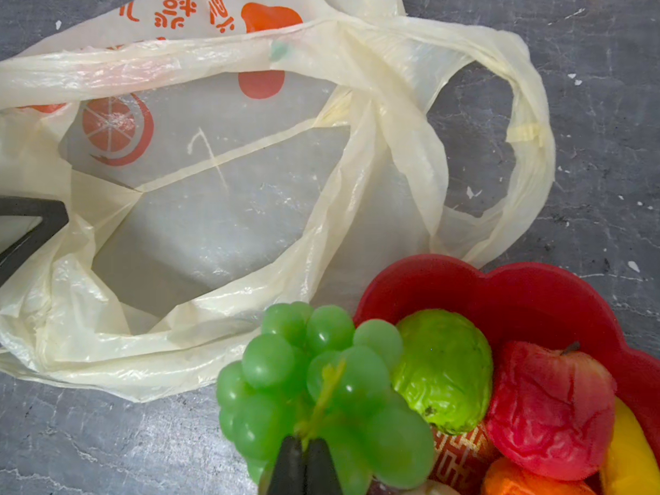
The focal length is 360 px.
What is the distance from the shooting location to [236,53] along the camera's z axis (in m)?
0.222

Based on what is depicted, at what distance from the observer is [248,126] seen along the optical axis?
325mm

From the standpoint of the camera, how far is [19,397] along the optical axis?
287mm

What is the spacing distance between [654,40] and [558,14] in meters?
0.078

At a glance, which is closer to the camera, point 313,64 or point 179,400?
point 313,64

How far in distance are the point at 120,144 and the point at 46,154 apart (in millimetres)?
90

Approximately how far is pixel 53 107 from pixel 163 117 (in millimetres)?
96

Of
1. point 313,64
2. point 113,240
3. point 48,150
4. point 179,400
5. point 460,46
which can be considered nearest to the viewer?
point 460,46

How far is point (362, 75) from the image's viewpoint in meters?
0.211

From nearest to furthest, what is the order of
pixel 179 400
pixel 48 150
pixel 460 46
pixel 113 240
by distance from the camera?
pixel 460 46 → pixel 48 150 → pixel 179 400 → pixel 113 240

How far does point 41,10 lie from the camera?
1.199 ft

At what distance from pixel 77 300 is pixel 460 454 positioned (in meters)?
0.279

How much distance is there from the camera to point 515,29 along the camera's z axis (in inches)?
12.99

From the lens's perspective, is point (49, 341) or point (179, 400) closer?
point (49, 341)

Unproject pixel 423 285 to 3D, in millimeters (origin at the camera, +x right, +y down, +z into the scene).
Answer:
(63, 25, 253)

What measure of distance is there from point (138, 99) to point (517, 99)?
320 millimetres

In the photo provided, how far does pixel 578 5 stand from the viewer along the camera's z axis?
1.085 feet

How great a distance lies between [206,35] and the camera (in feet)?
0.852

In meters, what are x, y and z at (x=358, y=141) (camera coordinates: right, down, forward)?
(0.017, -0.063, 0.231)

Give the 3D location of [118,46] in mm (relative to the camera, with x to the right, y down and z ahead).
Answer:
(-131, -116, 216)

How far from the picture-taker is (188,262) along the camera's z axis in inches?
11.93

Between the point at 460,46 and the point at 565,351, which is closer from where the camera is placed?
the point at 460,46

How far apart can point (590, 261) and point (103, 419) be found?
0.399 meters
